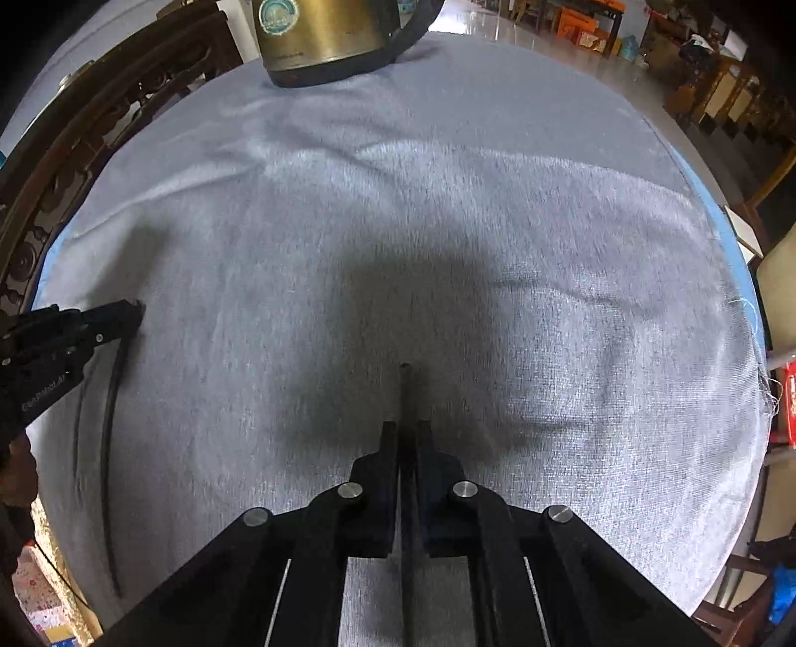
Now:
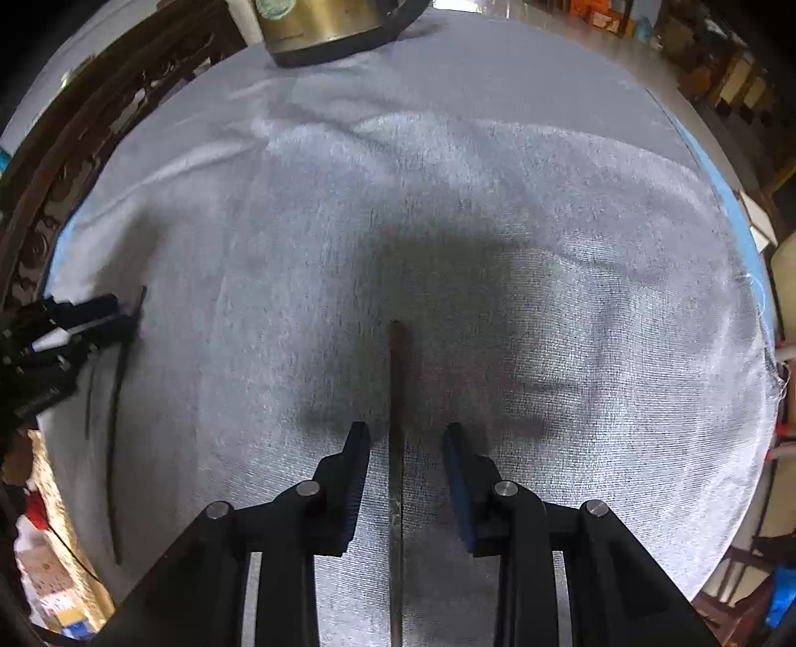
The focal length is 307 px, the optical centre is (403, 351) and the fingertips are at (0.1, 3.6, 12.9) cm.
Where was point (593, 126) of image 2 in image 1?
[593, 156]
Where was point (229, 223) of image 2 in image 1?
[225, 250]
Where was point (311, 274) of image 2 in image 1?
[313, 312]
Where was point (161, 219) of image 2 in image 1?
[154, 240]
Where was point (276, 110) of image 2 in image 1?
[274, 132]
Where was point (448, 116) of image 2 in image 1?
[453, 145]
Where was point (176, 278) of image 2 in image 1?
[169, 305]
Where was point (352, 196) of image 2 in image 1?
[354, 229]
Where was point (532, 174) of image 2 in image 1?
[537, 208]
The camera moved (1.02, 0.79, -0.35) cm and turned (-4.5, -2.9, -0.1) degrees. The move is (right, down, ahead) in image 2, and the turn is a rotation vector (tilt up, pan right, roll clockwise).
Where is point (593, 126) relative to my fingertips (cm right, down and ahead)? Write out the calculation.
In image 1: (593, 156)
Lens distortion: too large to triangulate
Depth by eye ≈ 14.6 cm
Right of the camera ≈ 14.1 cm
Down from the camera ≈ -16.6 cm
Offset = (right, down, depth) - fingertips = (14.1, -16.6, 14.6) - (0.1, 3.6, 12.9) = (14.0, -20.2, 1.7) cm
Between the fingers? no
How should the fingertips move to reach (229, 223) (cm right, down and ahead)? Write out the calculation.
In image 1: (225, 250)
Lens distortion: too large to triangulate
Depth by eye ≈ 15.7 cm
Right of the camera ≈ -10.9 cm
Down from the camera ≈ -8.0 cm
Offset = (right, down, depth) - fingertips = (-10.9, -8.0, 15.7) - (0.1, 3.6, 12.9) = (-11.0, -11.6, 2.8) cm
Between the fingers? no
